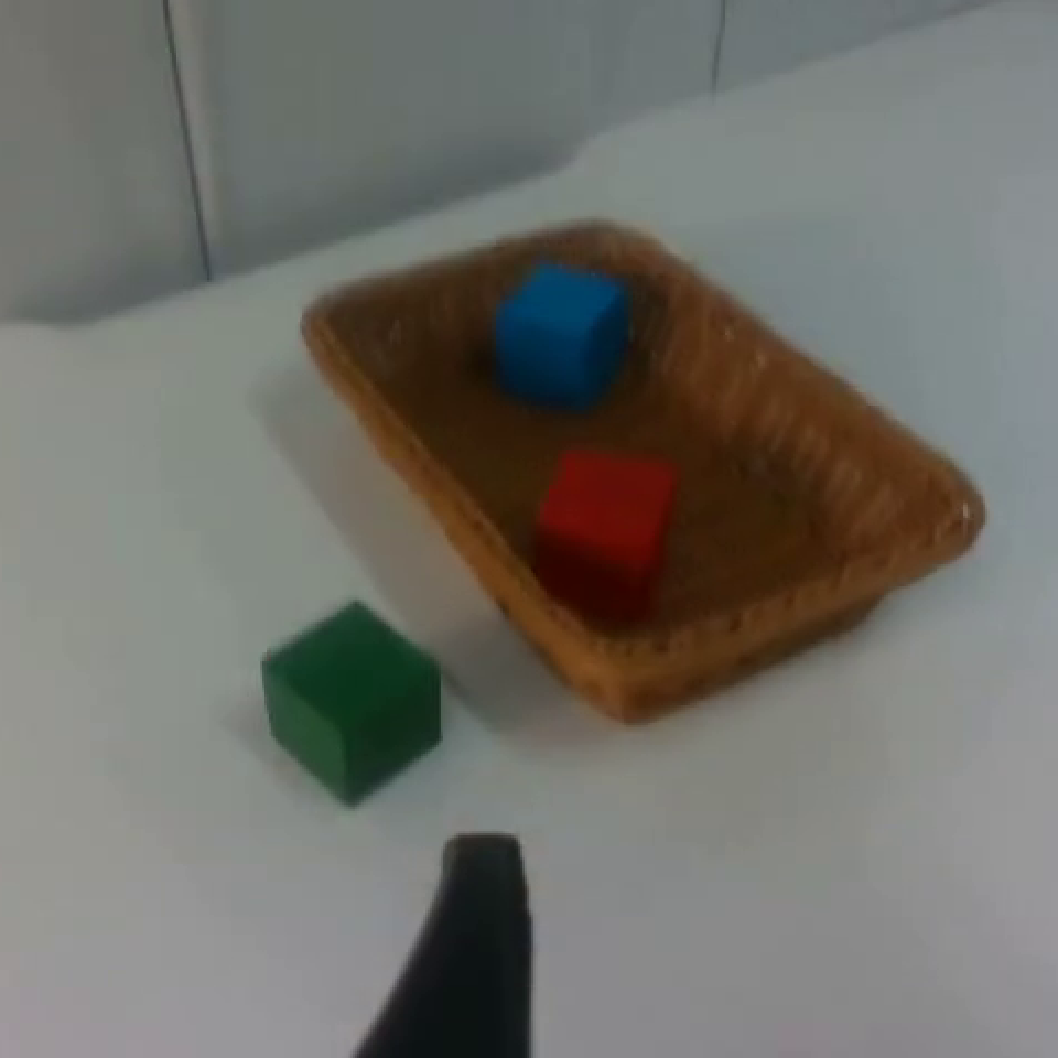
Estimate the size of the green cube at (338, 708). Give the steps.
Actual size ≈ 6.8 cm
Edges: (285, 749), (419, 649)
Size in pixels = √((419 − 285)² + (749 − 649)²) = 167 px
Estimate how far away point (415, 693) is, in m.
0.505
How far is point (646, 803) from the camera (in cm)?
51.6
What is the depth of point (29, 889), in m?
0.493
